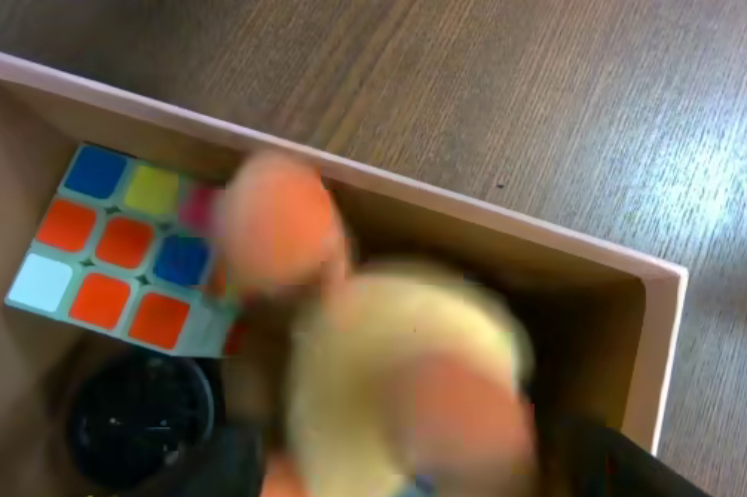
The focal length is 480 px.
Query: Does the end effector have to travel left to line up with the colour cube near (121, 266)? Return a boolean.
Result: true
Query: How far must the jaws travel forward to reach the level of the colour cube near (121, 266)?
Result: 0.062 m
